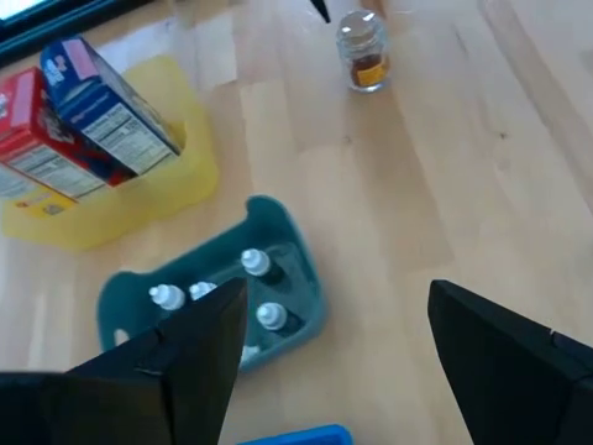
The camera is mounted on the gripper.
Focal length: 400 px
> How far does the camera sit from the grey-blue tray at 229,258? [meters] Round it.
Looks like 0.32 meters.
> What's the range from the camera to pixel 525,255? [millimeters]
Estimated at 267 millimeters.
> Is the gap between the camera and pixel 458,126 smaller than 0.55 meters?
yes
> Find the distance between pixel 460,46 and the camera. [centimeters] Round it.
Roughly 35 centimeters from the viewpoint.
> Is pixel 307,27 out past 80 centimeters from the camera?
no
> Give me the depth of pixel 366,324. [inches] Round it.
Estimated at 11 inches.
